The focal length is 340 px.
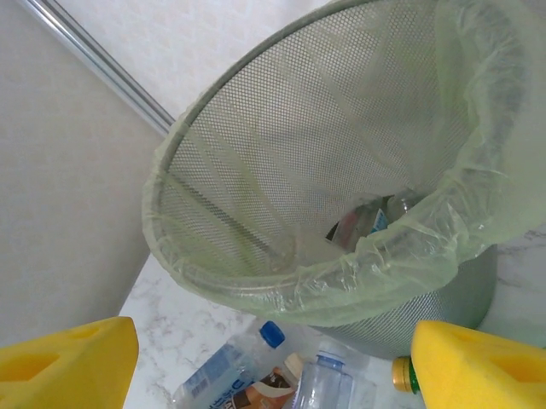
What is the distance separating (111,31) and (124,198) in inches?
13.73

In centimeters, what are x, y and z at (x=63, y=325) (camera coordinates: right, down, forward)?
(-41.7, 23.5, 66.3)

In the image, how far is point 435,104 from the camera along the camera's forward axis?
29.6 cm

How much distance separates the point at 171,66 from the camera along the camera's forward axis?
0.674 meters

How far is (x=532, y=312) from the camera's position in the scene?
330mm

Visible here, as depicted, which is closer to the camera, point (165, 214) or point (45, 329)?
point (165, 214)

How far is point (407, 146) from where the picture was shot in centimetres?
37.4

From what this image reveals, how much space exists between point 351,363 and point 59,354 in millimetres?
384

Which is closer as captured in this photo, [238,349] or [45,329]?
[238,349]

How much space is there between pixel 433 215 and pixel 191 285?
0.437 ft

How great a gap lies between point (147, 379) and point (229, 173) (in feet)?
1.334

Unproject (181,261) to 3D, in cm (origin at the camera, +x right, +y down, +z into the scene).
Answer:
(-5.6, 3.3, 20.7)

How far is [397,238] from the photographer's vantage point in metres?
0.139

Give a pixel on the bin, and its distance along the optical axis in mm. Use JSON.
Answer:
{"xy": [257, 285], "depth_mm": 164}

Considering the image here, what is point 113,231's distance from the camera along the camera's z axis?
751 millimetres

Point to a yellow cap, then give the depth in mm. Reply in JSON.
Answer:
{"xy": [401, 373], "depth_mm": 322}

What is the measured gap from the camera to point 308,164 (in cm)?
40.9

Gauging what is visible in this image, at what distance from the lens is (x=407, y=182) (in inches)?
16.94

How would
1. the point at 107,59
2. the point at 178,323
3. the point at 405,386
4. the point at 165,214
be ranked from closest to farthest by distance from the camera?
the point at 165,214 → the point at 405,386 → the point at 178,323 → the point at 107,59

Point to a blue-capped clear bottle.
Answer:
(223, 369)
